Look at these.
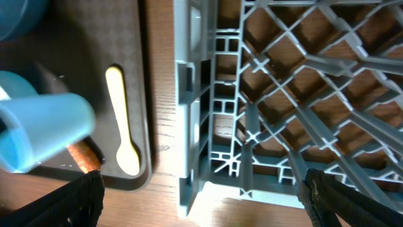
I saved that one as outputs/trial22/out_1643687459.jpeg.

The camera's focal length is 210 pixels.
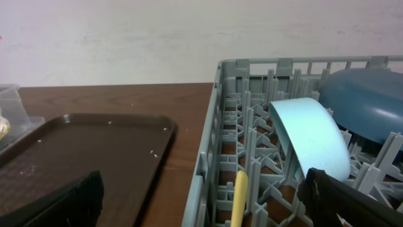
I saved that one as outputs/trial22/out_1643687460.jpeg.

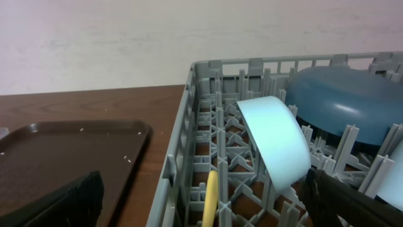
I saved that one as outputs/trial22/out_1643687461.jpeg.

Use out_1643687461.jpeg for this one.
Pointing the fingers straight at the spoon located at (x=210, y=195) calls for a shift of 1 cm to the right and 12 cm down.
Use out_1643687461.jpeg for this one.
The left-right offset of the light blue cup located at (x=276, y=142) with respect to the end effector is 7 cm to the right.
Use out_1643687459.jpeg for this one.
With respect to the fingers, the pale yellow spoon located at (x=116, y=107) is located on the left.
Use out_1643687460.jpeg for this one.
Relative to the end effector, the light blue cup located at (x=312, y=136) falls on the right.
